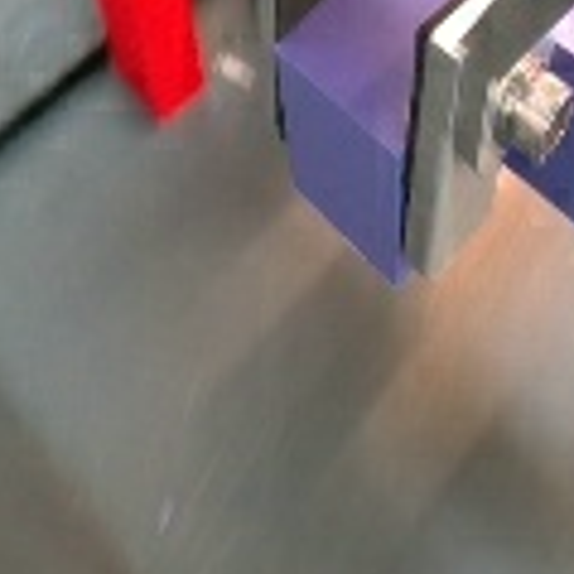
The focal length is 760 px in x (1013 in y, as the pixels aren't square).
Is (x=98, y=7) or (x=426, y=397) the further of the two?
(x=98, y=7)

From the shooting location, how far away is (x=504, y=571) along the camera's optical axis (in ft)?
0.628

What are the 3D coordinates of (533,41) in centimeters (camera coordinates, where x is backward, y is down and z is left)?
(-11.3, -2.8, -3.7)

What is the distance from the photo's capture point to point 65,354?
9.20 inches

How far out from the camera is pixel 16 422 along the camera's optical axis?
0.704 ft

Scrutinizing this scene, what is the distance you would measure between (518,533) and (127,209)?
147 mm

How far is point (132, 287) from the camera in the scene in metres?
0.243

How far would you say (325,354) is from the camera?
225mm

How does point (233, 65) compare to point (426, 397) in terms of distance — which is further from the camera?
point (233, 65)

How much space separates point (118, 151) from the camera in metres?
0.270

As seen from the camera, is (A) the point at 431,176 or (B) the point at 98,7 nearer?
(A) the point at 431,176

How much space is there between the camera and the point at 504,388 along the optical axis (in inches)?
8.46

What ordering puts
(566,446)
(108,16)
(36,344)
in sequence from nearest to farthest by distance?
(566,446)
(36,344)
(108,16)

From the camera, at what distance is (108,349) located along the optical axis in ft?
0.763

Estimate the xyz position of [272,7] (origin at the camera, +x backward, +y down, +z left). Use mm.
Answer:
(-149, -41, 3)

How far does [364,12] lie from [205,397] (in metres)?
0.104

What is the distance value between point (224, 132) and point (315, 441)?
0.098 meters

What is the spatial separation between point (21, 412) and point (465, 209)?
0.478 ft

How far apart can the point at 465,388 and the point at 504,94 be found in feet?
0.365

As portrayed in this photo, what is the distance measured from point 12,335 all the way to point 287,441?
0.091 meters

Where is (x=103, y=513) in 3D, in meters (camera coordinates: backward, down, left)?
(-0.209, 0.047, 0.050)

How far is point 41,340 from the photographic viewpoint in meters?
0.236

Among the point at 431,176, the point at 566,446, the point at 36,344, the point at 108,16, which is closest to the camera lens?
the point at 431,176
